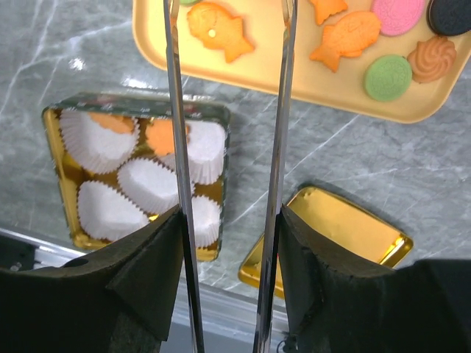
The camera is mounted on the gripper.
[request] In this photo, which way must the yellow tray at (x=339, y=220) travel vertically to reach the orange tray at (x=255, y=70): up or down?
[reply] up
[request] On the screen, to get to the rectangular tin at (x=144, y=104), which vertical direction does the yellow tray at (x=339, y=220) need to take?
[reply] up
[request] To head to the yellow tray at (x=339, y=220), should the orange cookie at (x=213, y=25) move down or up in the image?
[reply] down
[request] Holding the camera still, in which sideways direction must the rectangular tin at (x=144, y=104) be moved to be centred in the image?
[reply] right
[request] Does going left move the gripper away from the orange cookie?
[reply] No.
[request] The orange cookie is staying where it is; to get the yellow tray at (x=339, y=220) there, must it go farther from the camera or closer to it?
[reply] closer
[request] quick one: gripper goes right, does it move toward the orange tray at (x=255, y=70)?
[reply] Yes.
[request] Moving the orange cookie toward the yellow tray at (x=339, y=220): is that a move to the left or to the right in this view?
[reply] right
